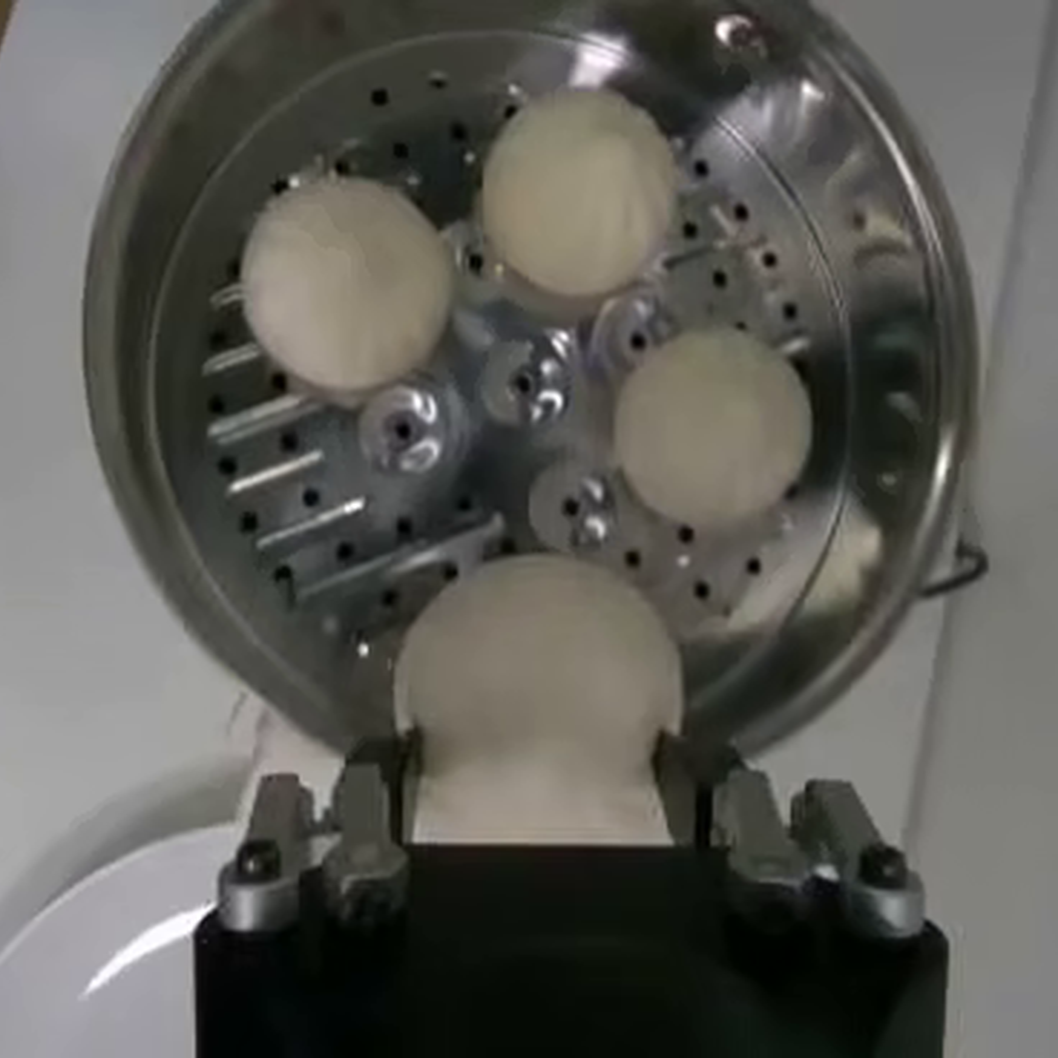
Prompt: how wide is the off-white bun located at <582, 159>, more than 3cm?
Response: Yes

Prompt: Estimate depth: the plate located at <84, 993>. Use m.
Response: Its depth is about 0.451m.

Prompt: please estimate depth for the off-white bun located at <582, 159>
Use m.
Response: It's about 0.343m away.

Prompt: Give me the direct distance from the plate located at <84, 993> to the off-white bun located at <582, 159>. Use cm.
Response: Approximately 43.3cm.

